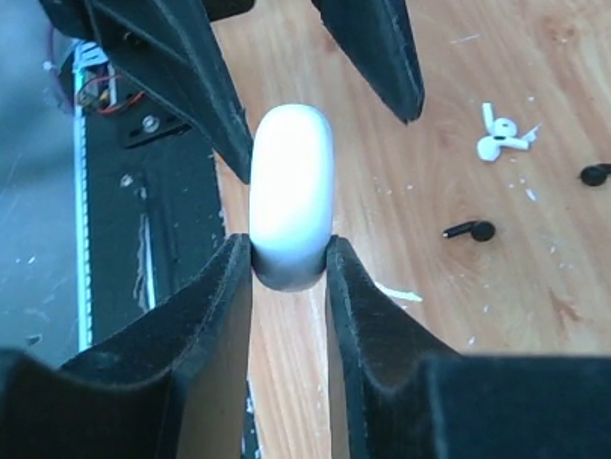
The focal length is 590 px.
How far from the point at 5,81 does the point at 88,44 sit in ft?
0.326

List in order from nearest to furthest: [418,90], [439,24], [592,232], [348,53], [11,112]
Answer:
[418,90], [348,53], [592,232], [439,24], [11,112]

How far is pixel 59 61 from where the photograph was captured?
0.564 meters

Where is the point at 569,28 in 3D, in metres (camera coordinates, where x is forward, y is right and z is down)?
(0.400, 0.187, -0.142)

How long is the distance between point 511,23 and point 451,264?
186 millimetres

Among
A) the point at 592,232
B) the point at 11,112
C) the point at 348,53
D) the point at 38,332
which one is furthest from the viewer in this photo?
the point at 11,112

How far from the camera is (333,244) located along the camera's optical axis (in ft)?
0.458

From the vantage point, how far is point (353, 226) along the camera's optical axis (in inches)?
16.08

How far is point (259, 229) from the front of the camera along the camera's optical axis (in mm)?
138

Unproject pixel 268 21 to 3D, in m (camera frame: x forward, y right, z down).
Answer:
(0.494, -0.032, -0.179)

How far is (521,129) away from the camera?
0.389 metres

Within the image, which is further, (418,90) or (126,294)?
(126,294)

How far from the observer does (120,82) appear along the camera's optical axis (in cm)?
52.1

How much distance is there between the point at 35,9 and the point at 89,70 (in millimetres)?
135

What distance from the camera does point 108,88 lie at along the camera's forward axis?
527 millimetres

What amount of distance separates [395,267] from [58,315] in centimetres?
26.5

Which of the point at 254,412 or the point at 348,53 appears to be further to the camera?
the point at 254,412

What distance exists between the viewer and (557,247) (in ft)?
1.177

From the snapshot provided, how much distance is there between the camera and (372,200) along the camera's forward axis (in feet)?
1.344

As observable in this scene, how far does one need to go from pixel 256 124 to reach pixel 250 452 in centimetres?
23.6

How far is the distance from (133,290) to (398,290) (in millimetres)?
198

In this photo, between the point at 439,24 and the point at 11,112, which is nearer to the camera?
the point at 439,24

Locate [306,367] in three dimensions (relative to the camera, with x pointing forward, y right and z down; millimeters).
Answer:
(389, 1, 88)
